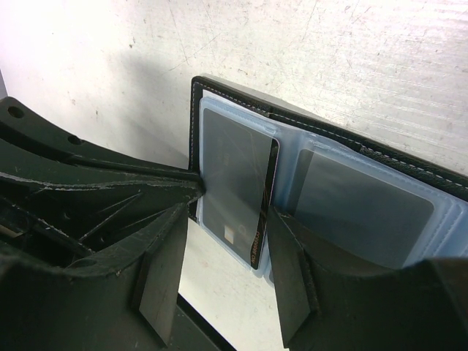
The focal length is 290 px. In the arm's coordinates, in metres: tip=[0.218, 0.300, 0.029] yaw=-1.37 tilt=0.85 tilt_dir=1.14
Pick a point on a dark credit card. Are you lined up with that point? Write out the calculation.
Dark credit card: at (234, 175)
Spot straight below the gripper: (248, 199)
Error right in the image ≈ -0.011 m
Error up in the image ≈ 0.011 m
Image right, in the arm's axes = (cos(yaw), sin(yaw)) = (cos(-1.37), sin(-1.37)) = (0.199, -0.980)
Image up, in the arm's axes = (-sin(yaw), cos(yaw)) = (0.980, 0.199)
Move = error right · image right + error up · image up = -0.011 · (0.199, -0.980) + 0.011 · (0.980, 0.199) = (0.009, 0.013) m
Target = tip + move = (0.218, 0.300) + (0.009, 0.013) = (0.227, 0.313) m
Length of the move = √(0.009² + 0.013²) = 0.016 m
Lined up (within 0.02 m)? 0.016 < 0.02, so yes
